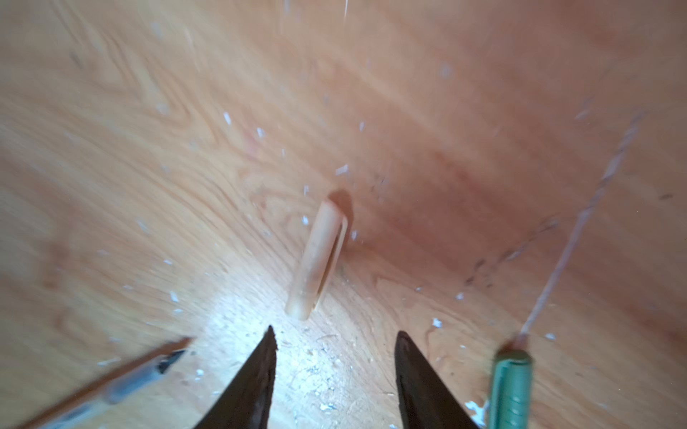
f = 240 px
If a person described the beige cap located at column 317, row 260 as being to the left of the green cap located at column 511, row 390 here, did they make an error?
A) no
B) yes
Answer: A) no
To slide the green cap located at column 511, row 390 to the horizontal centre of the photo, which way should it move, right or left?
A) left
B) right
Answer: A) left
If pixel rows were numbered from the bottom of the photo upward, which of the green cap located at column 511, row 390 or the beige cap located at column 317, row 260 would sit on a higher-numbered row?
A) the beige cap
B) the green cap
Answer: A) the beige cap
